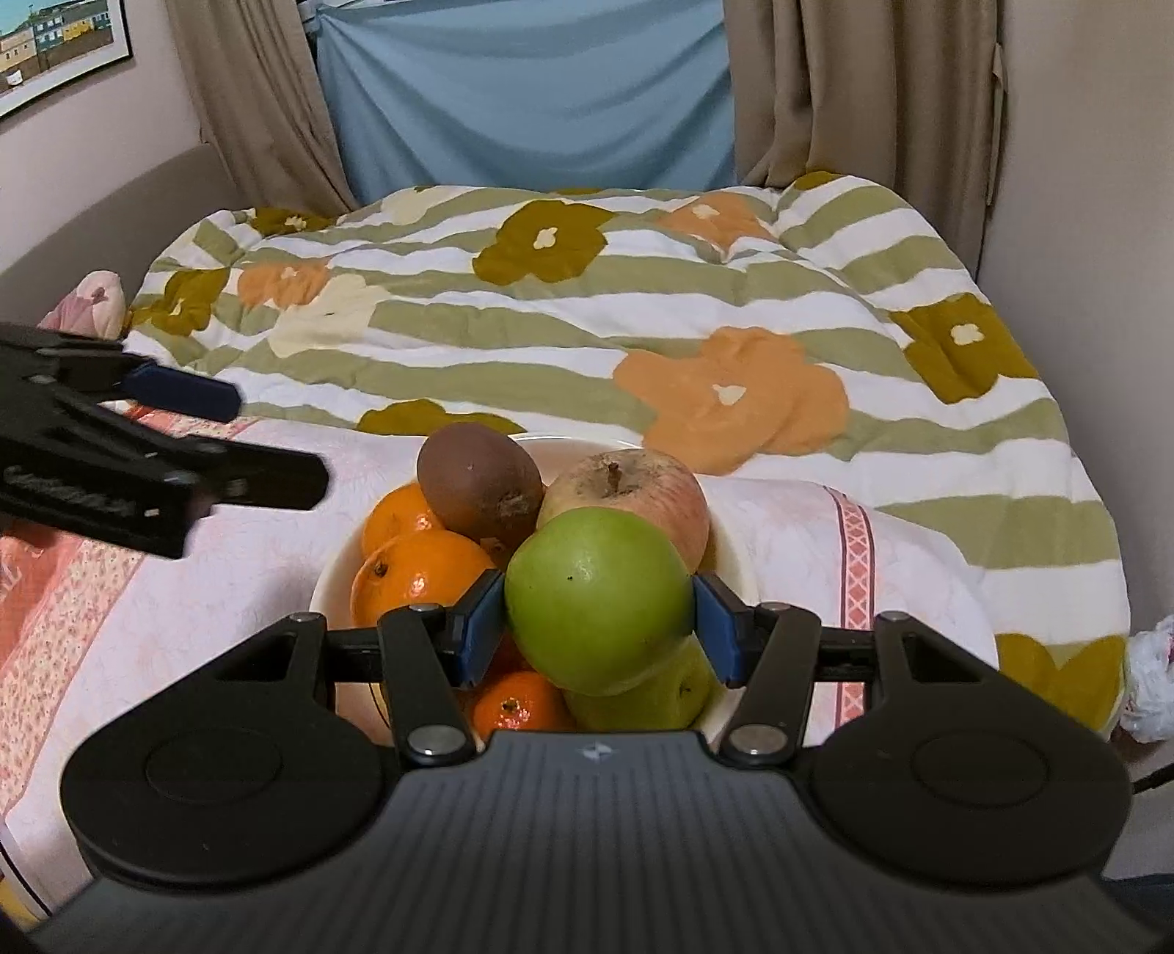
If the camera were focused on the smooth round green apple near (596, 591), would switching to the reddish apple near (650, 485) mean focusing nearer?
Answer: no
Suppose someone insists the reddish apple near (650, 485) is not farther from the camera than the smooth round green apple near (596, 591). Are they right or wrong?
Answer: wrong
